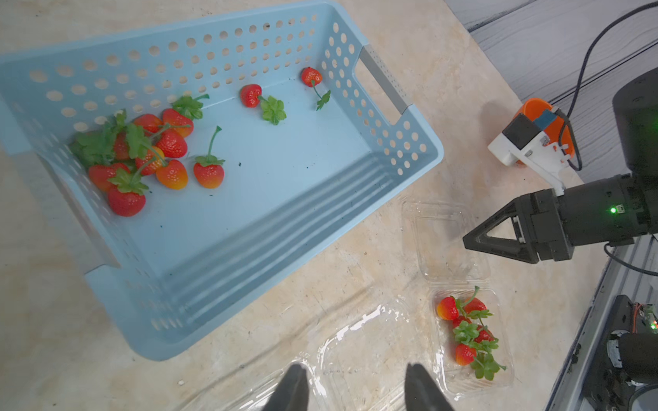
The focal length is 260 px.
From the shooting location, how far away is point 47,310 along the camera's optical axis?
20.4 cm

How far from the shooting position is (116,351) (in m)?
0.205

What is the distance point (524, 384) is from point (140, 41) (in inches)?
19.99

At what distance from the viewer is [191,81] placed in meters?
0.264

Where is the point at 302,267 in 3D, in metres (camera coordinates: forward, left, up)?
(0.266, 0.026, -0.061)

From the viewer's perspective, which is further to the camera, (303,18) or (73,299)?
(303,18)

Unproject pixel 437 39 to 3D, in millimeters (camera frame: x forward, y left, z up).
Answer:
(486, -201, 286)

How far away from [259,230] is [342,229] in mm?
98

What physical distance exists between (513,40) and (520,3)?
0.188 feet

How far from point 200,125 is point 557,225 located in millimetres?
363

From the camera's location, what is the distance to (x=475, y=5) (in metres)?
0.553

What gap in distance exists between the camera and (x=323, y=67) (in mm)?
333

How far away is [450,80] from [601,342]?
1.462ft

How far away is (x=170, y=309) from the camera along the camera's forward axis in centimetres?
20.9

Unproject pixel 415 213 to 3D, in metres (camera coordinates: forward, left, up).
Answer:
(0.333, -0.113, -0.011)

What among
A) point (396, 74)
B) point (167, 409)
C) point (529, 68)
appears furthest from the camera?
point (529, 68)

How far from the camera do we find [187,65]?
0.823 ft

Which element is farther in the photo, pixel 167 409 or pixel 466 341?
pixel 466 341

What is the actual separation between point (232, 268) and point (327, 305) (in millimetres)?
97

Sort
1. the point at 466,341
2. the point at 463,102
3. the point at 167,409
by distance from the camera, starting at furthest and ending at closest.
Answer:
the point at 463,102 → the point at 466,341 → the point at 167,409

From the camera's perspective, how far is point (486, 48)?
0.572 metres

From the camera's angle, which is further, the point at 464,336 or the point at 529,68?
the point at 529,68

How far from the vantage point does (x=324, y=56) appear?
32.5cm
